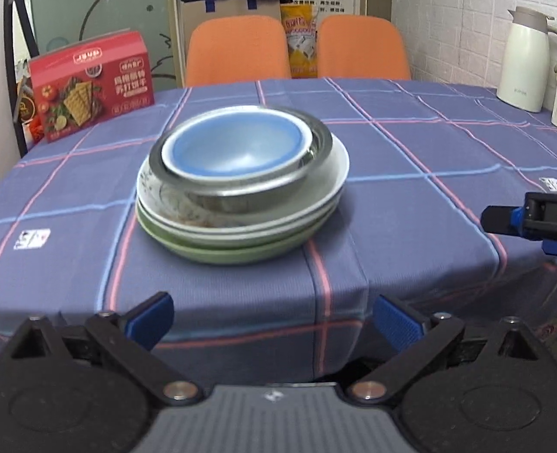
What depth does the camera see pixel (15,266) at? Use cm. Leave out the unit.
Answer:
21.7
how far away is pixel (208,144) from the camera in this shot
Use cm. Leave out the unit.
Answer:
26.1
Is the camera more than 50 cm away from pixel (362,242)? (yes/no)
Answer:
No
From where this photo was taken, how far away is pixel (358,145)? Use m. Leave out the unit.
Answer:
0.375
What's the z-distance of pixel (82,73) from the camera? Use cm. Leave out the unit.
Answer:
43.3
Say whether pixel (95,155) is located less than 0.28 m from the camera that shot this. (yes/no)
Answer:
No
